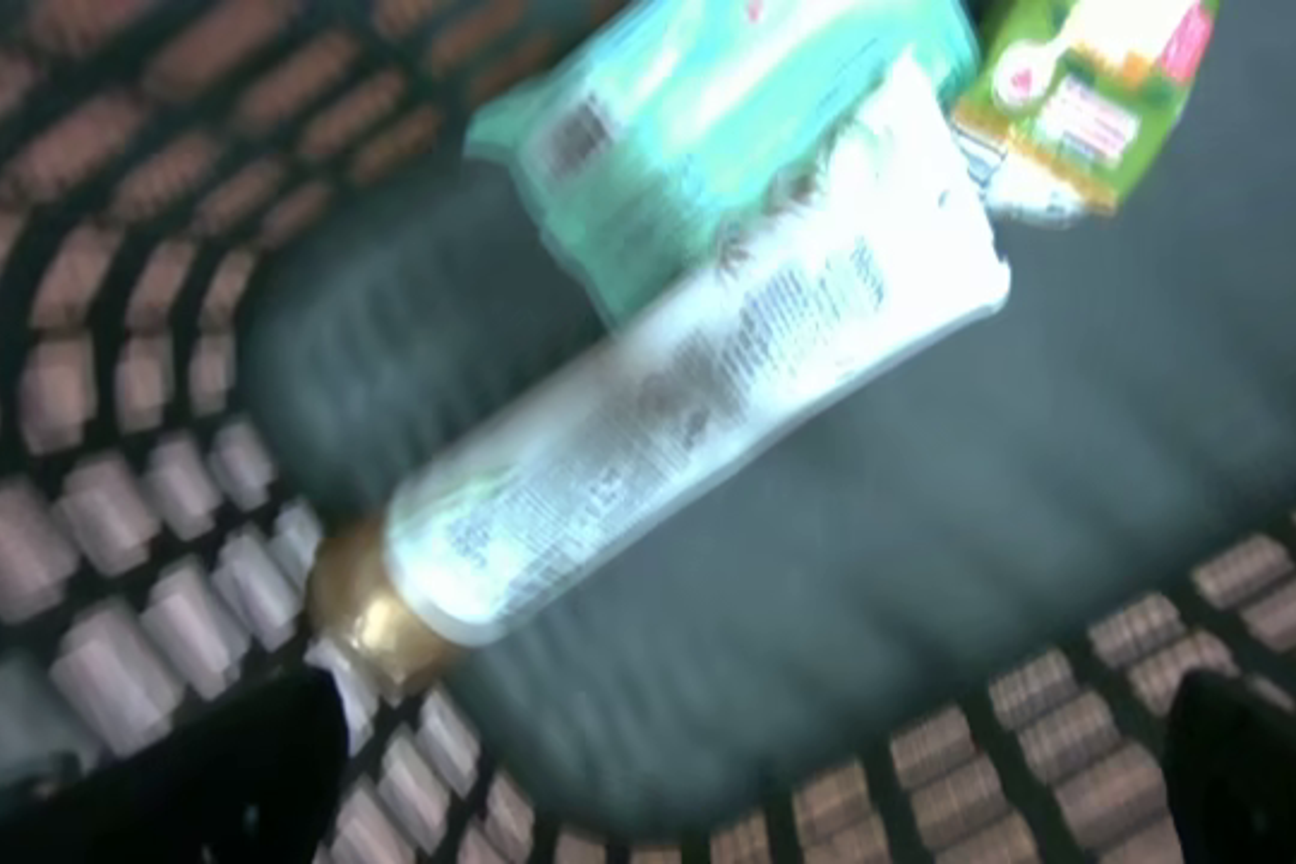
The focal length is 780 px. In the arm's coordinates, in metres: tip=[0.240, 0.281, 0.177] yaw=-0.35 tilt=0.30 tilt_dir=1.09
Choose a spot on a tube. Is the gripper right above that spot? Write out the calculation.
Tube: pixel (668, 409)
Spot straight below the gripper: (719, 478)
Error right in the image ≈ -0.013 m
Error up in the image ≈ 0.022 m
Image right, in the arm's axes = (cos(yaw), sin(yaw)) = (cos(-0.35), sin(-0.35)) = (0.939, -0.343)
Image up, in the arm's axes = (-sin(yaw), cos(yaw)) = (0.343, 0.939)
Move = error right · image right + error up · image up = -0.013 · (0.939, -0.343) + 0.022 · (0.343, 0.939) = (-0.005, 0.025) m
Target = tip + move = (0.240, 0.281) + (-0.005, 0.025) = (0.235, 0.306) m
Length of the move = √((-0.005)² + 0.025²) = 0.025 m
Lined up (within 0.02 m)? 0.025 ≥ 0.02, so no
